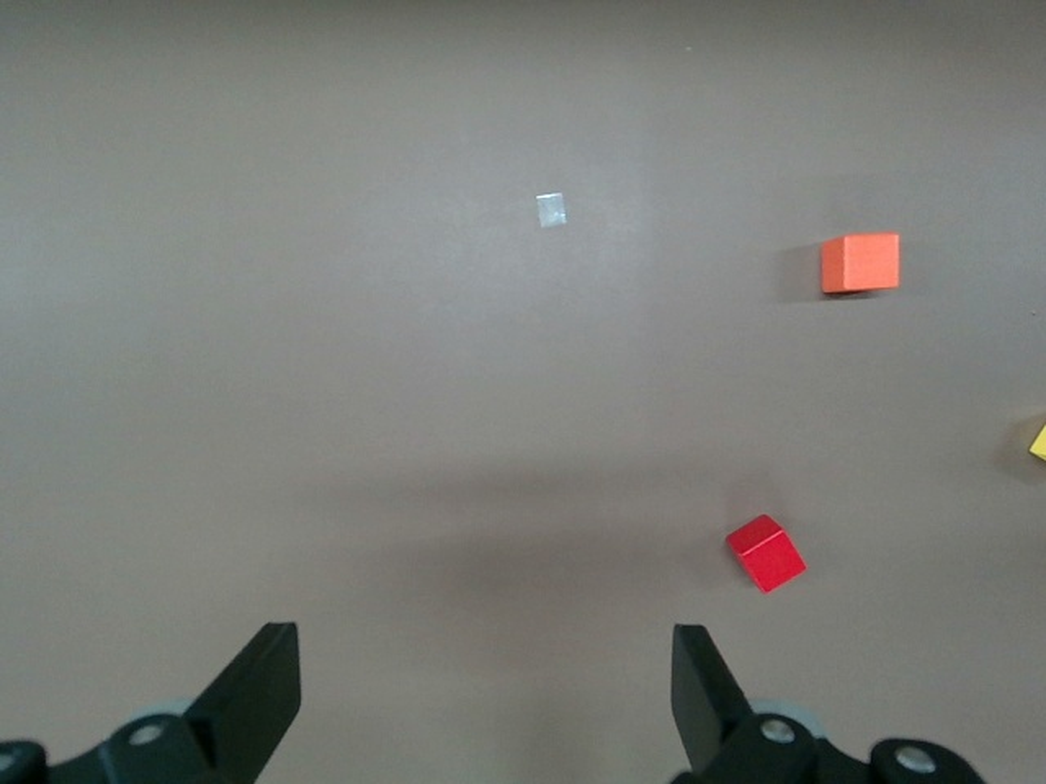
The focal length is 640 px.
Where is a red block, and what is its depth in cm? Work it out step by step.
Position in the image: (764, 547)
Opposite edges: (748, 523), (783, 581)
Size in pixels = sqrt((783 - 748)^2 + (581 - 523)^2) = 68 px
Physical size ≈ 6.3 cm
Distance = focal length * physical size / size in pixels = 640 * 6.3 / 68 = 59.3 cm
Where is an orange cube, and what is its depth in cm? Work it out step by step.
Position in the image: (858, 262)
Opposite edges: (859, 234), (862, 291)
Size in pixels = sqrt((862 - 859)^2 + (291 - 234)^2) = 57 px
Physical size ≈ 5.1 cm
Distance = focal length * physical size / size in pixels = 640 * 5.1 / 57 = 57.3 cm
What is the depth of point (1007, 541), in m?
0.644
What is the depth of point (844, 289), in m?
0.576
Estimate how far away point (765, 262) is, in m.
0.612
